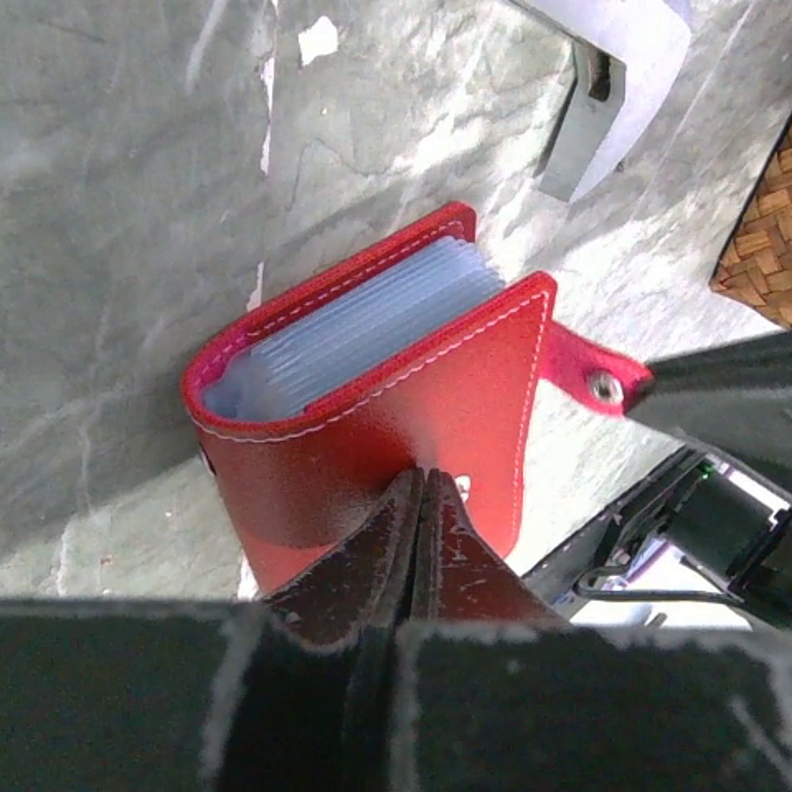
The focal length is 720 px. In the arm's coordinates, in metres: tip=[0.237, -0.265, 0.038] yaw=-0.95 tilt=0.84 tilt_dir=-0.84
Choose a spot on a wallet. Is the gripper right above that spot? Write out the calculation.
Wallet: at (429, 411)
Spot straight below the gripper: (329, 410)
Offset right in the picture ≈ 0.002 m
Offset up in the picture ≈ 0.021 m
Picture right, in the arm's axes = (cos(yaw), sin(yaw)) = (cos(-0.95), sin(-0.95)) = (0.582, -0.813)
Picture up, in the arm's axes = (-sin(yaw), cos(yaw)) = (0.813, 0.582)
Move = offset right · picture right + offset up · picture up = 0.002 · (0.582, -0.813) + 0.021 · (0.813, 0.582) = (0.018, 0.011) m
Target = tip + move = (0.237, -0.265) + (0.018, 0.011) = (0.255, -0.254) m
Distance to move = √(0.018² + 0.011²) = 0.021 m
Lined up (within 0.02 m)? 0.021 ≥ 0.02, so no
